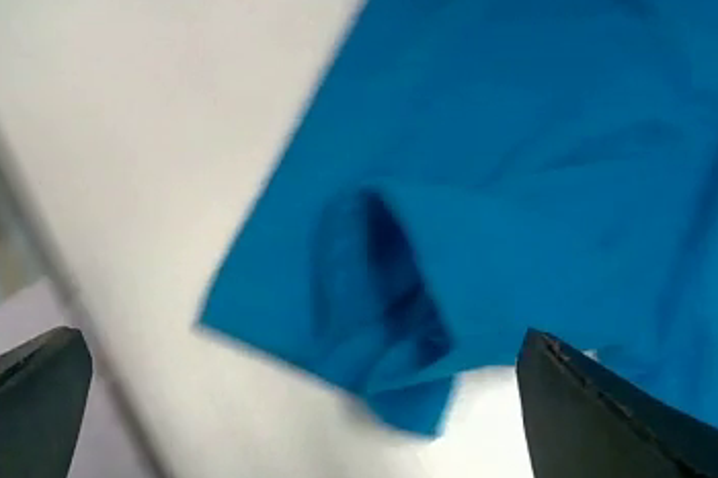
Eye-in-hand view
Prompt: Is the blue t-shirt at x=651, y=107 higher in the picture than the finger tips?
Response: yes

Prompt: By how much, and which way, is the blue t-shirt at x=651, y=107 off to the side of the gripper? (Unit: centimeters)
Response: 11.0 centimeters right

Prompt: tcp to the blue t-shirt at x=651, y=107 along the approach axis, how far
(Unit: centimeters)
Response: 12.5 centimeters

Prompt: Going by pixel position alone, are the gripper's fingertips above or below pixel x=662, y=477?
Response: above

